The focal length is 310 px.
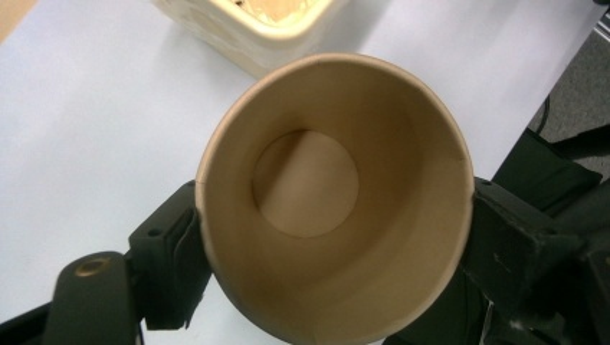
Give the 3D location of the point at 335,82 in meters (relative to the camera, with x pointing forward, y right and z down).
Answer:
(0.086, 0.008, -0.025)

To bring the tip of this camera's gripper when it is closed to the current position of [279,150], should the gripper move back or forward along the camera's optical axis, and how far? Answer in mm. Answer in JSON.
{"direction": "forward", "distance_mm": 53}

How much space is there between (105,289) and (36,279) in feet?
1.166

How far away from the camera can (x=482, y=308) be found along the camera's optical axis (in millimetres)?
386

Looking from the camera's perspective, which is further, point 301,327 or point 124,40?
point 124,40

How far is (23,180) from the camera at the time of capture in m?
0.307

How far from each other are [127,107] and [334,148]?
9.99 inches

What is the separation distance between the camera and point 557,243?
0.061 m

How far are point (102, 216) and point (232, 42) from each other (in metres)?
0.223

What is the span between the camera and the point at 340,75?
3.16 inches

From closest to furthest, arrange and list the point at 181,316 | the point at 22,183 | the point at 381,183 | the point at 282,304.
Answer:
1. the point at 181,316
2. the point at 282,304
3. the point at 381,183
4. the point at 22,183

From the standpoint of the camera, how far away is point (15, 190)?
307mm

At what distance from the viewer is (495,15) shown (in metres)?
0.358

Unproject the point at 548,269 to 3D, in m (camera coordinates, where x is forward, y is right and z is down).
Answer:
(0.063, 0.050, 0.020)

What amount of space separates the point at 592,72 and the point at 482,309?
1241mm

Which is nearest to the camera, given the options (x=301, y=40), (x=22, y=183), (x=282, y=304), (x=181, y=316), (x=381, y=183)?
(x=181, y=316)

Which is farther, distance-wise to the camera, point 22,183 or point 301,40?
point 22,183

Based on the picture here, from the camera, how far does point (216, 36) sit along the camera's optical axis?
24.7cm

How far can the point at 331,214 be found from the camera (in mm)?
169

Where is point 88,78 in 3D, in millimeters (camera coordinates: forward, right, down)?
(313, -219, -95)

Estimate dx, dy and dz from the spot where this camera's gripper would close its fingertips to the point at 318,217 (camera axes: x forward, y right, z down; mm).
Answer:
(55, -2, 17)

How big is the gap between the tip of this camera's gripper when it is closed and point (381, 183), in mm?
35

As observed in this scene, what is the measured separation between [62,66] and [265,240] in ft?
1.037

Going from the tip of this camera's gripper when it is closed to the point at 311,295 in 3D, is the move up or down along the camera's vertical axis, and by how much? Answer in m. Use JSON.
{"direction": "down", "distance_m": 0.032}

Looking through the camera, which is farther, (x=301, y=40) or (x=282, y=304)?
(x=301, y=40)

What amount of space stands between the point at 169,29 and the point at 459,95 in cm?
32.5

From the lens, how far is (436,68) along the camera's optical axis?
0.353 metres
